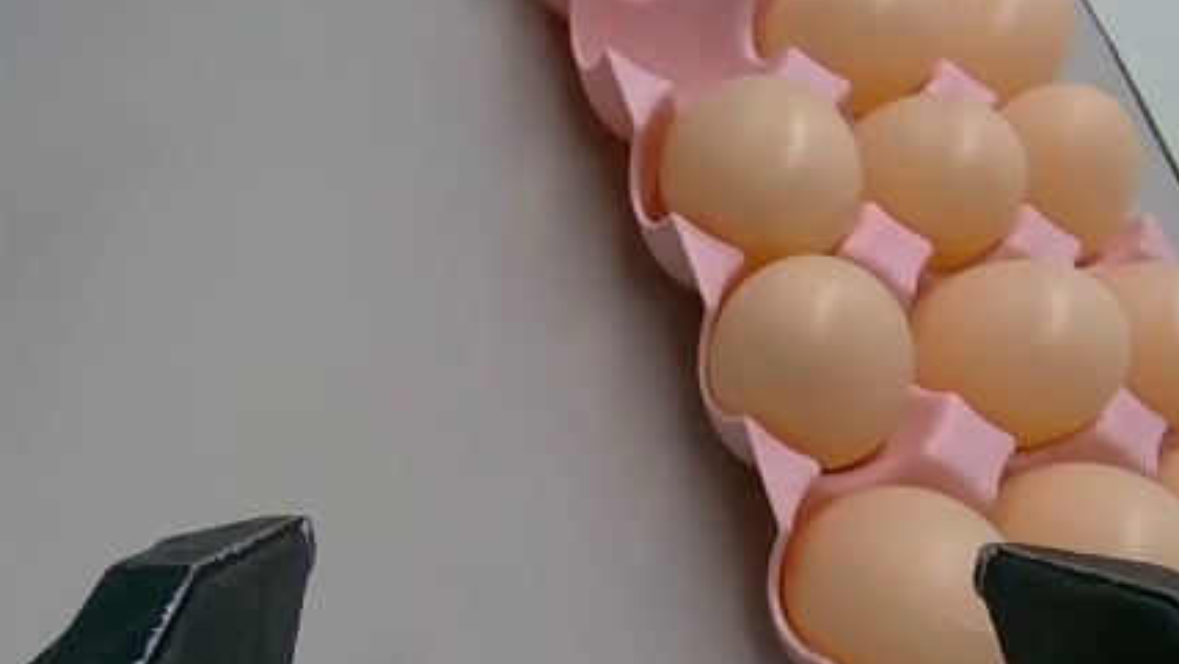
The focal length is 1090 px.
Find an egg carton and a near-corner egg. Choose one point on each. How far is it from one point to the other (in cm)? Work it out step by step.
Egg carton: at (659, 1), depth ≈ 25.8 cm
Near-corner egg: at (814, 345), depth ≈ 19.6 cm
Gap in the image plane ≈ 9.4 cm
Depth gap = 25.8 - 19.6 = 6.2 cm
Distance = sqrt(gap in the image plane^2 + depth gap^2) = sqrt(9.4^2 + 6.2^2) = 11.3 cm
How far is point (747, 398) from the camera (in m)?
0.202
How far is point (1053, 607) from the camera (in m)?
0.092
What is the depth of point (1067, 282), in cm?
21.5
